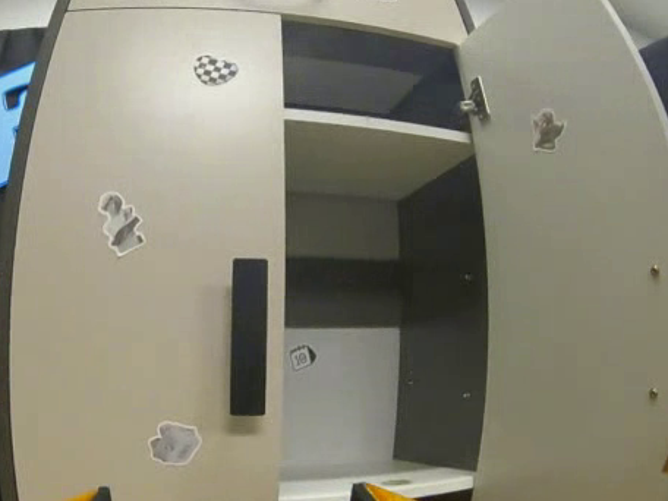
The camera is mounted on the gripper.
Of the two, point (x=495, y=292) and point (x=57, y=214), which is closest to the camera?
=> point (x=57, y=214)
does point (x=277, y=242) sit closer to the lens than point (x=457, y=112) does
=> yes
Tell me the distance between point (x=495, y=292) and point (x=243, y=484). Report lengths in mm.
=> about 319 millimeters
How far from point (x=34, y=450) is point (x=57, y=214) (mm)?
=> about 238 millimeters
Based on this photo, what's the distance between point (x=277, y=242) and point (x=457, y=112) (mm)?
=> about 283 millimeters
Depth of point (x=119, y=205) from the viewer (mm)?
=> about 370 millimeters
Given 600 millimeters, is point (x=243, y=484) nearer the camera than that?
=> yes
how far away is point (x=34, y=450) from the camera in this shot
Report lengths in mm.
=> about 305 millimeters
